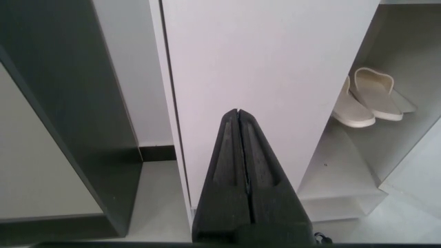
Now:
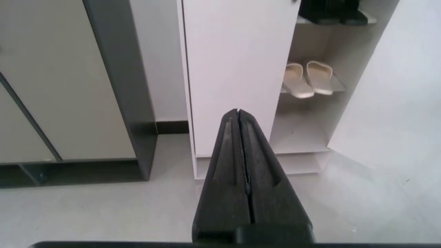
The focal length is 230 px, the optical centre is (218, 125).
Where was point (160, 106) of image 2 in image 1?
[142, 128]
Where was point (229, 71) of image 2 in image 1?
[245, 90]
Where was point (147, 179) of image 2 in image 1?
[124, 233]
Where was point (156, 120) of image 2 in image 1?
[139, 144]
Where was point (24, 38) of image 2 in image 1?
out of view
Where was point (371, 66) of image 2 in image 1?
out of view
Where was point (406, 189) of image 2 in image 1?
out of view
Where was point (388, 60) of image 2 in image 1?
out of view
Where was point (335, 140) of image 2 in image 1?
[393, 182]
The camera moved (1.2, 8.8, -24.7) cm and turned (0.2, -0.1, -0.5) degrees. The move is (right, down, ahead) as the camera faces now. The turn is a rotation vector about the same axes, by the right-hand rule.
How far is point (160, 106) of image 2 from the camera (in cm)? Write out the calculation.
Match in image 1: (142, 128)
Lens distortion: small
Corrected for the turn = (142, 128) rotated by (-0.2, 0.1, 0.5) degrees = (142, 128)
Disparity in y = 128 - 106 = 22 px
Pixels from centre = 128 - 125 = 3 px
Depth = (focal length · move down - pixels from centre · move ahead) / disparity = (230 · 8.8 - 3 · (-24.7)) / 22 = (2024 - (-74.1)) / 22 = 2098.1 / 22 = 95.4 cm
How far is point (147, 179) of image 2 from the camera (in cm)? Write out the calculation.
Match in image 1: (124, 233)
Lens distortion: small
Corrected for the turn = (124, 233) rotated by (-0.2, 0.1, 0.5) degrees = (123, 233)
Disparity in y = 233 - 179 = 54 px
Pixels from centre = 233 - 125 = 108 px
Depth = (focal length · move down - pixels from centre · move ahead) / disparity = (230 · 8.8 - 108 · (-24.7)) / 54 = (2024 - (-2667.6)) / 54 = 4691.6 / 54 = 86.9 cm
